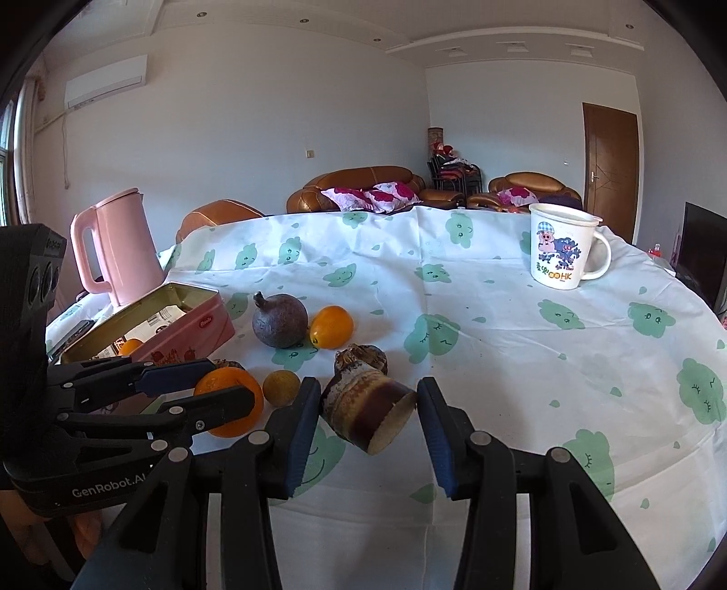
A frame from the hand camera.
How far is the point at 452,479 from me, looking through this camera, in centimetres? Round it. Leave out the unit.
6
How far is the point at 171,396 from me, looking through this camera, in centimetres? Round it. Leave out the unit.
18
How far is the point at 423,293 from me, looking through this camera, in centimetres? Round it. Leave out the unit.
30
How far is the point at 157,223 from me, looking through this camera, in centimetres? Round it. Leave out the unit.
180
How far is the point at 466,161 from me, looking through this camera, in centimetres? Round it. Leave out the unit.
379
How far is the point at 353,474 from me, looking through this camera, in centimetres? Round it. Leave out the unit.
13
